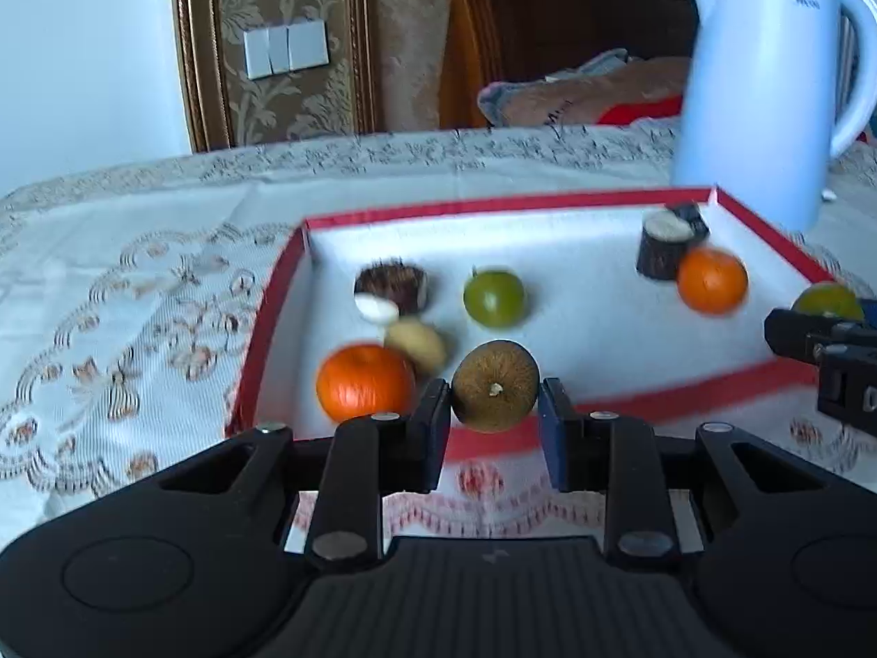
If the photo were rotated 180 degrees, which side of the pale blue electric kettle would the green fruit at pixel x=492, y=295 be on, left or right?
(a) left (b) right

b

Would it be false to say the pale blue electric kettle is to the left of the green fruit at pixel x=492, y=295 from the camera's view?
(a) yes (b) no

a

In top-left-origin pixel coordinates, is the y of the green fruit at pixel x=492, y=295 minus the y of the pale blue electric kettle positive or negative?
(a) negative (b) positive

b

